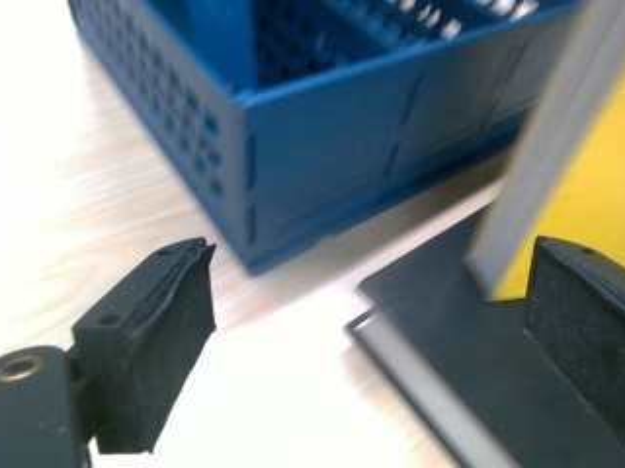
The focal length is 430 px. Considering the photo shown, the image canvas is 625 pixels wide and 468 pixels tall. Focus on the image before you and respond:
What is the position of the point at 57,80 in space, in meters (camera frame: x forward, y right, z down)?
(0.285, -0.168, -0.101)

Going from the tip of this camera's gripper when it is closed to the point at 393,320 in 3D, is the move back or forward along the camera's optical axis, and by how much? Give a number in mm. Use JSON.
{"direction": "forward", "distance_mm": 44}

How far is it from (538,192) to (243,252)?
0.411 feet

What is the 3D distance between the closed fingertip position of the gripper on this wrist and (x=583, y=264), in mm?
51

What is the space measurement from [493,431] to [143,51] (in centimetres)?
21.8

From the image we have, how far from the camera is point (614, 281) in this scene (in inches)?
2.80

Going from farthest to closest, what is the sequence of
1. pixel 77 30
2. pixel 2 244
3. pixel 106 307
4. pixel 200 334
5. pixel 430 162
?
pixel 77 30 > pixel 430 162 > pixel 2 244 > pixel 200 334 > pixel 106 307

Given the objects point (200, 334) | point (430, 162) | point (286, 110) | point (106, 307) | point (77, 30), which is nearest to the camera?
point (106, 307)

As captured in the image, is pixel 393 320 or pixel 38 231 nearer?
pixel 393 320

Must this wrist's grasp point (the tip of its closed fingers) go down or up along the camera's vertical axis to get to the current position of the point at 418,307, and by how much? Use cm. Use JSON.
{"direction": "down", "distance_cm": 2.1}

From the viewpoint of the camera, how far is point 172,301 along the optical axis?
7.7cm

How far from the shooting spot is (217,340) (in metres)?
0.186

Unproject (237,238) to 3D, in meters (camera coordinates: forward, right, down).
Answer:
(0.198, -0.035, 0.002)

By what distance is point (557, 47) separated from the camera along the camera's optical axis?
0.247 metres

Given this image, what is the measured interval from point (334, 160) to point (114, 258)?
11.5cm

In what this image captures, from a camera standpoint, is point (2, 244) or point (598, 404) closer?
point (598, 404)

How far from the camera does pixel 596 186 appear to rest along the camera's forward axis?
0.458 feet

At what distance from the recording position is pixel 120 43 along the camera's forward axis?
23.5 centimetres

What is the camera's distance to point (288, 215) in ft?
0.635

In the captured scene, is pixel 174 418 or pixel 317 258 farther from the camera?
pixel 317 258

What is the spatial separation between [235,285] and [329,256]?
0.050 meters

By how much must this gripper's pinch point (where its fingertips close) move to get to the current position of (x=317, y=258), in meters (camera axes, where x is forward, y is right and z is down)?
(0.105, -0.011, 0.005)

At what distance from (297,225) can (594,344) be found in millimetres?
146

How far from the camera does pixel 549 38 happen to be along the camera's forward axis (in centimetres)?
23.1

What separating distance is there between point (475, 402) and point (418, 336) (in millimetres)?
29

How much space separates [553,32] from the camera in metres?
0.228

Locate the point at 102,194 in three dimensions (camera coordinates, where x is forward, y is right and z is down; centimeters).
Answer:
(22.9, -11.2, -2.1)
